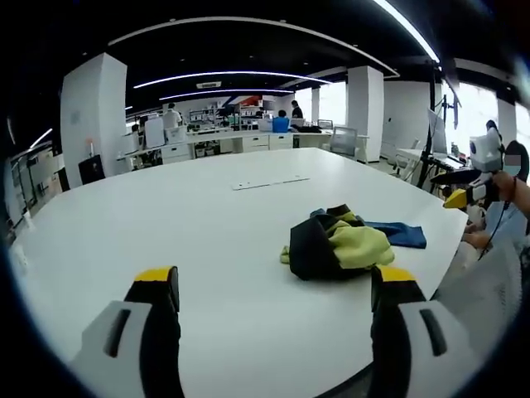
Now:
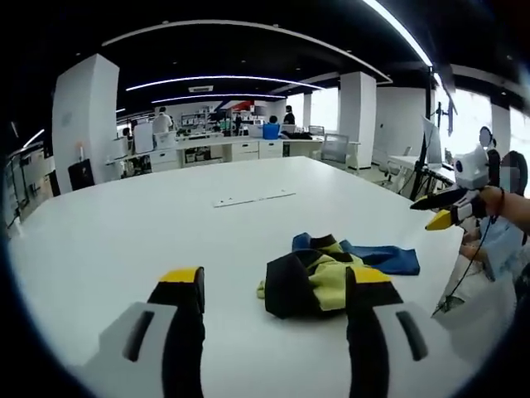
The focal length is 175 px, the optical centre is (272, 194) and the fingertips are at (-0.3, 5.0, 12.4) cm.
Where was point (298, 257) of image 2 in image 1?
[319, 220]
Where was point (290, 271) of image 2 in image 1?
[312, 235]
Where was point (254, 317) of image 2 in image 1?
[277, 281]
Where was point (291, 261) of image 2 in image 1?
[313, 225]
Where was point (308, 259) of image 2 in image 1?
[327, 223]
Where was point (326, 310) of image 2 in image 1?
[346, 268]
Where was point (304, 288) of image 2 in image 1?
[325, 251]
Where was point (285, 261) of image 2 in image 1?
[307, 225]
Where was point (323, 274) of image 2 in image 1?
[341, 235]
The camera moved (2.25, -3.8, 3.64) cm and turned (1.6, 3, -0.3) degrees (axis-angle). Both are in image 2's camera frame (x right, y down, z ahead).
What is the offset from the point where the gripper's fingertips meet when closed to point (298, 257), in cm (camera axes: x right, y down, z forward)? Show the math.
In image 1: (319, 220)
Lens distortion: small
With the camera's turn undone = (319, 220) rotated by (-1.6, -3, 0.3) degrees = (309, 225)
Disparity in y = 225 - 257 = -32 px
Pixels from centre = 225 - 194 = 31 px
Depth = (focal length * move down - pixels from centre * move ahead) / disparity = (175 * (-3.8) - 31 * 3.64) / (-32) = (-665 - 112.84) / (-32) = -777.84 / (-32) = 24.3 cm
Right of the camera ≈ 3.8 cm
Down from the camera ≈ 9.2 cm
Offset = (right, down, depth) - fingertips = (3.8, 9.2, 24.3) - (-0.3, 5.0, 12.4) = (4.1, 4.2, 11.9) cm
Between the fingers? no
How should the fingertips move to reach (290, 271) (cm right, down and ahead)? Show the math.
In image 1: (312, 235)
Lens distortion: too large to triangulate
Depth by eye ≈ 21.9 cm
Right of the camera ≈ 2.4 cm
Down from the camera ≈ 10.4 cm
Offset = (right, down, depth) - fingertips = (2.4, 10.4, 21.9) - (-0.3, 5.0, 12.4) = (2.7, 5.4, 9.5) cm
Between the fingers? no
